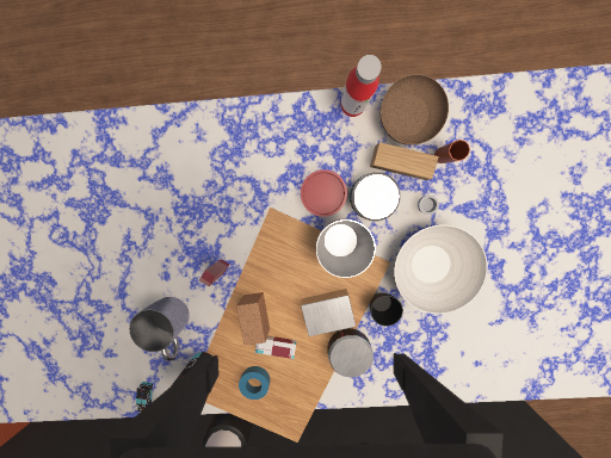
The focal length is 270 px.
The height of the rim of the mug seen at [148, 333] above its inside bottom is 62 mm.
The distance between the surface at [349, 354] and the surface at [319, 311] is 100 mm.
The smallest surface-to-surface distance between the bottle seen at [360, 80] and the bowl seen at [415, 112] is 21 mm.
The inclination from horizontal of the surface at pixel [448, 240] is 36 degrees.
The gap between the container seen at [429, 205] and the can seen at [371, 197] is 40 mm.
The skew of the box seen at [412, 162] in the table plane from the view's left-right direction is 13 degrees.
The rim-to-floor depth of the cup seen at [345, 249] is 79 mm.
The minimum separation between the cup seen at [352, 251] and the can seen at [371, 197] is 17 mm.
